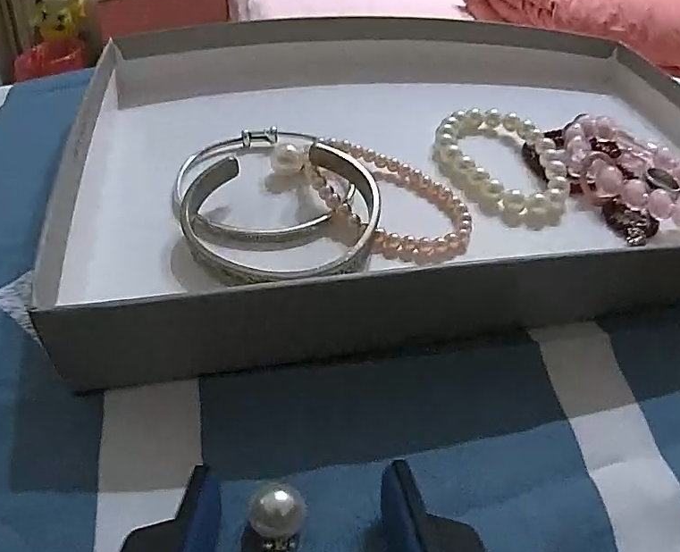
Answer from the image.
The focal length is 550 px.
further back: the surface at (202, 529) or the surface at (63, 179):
The surface at (63, 179).
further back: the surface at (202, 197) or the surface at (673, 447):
The surface at (202, 197).
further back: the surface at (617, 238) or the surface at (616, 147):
The surface at (616, 147).
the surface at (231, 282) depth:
172 millimetres.
